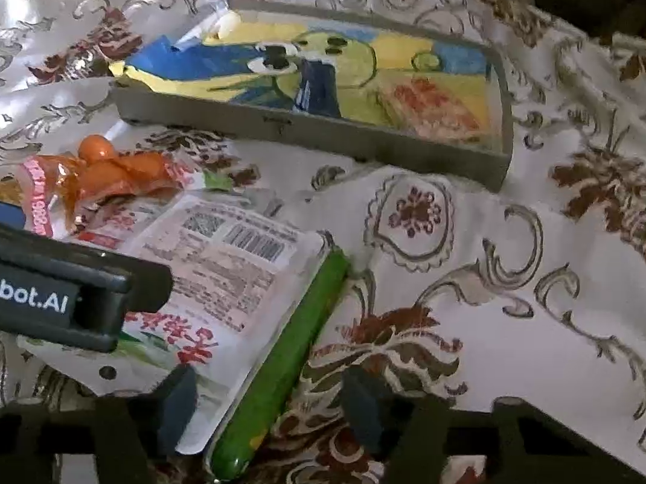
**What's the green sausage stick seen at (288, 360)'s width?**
1.6 cm

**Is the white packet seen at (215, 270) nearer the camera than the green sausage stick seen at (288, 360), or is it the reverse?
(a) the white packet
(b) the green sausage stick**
b

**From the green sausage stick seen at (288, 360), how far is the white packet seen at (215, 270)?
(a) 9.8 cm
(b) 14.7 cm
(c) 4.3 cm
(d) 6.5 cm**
d

